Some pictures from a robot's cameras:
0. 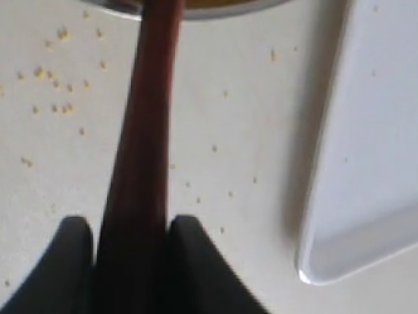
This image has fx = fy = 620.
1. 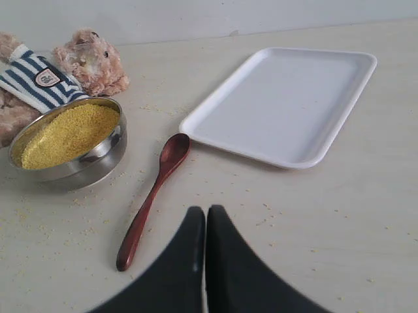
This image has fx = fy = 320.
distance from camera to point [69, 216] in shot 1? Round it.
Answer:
about 37 centimetres
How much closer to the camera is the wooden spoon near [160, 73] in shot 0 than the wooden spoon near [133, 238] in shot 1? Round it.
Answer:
21 centimetres
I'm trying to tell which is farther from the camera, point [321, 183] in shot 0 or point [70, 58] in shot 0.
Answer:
point [321, 183] in shot 0
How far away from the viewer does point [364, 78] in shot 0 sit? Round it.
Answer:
about 27 centimetres
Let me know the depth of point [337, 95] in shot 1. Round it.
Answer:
about 43 centimetres
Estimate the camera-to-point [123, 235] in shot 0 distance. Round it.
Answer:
about 10 centimetres
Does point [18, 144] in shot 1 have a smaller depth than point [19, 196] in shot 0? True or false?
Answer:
false
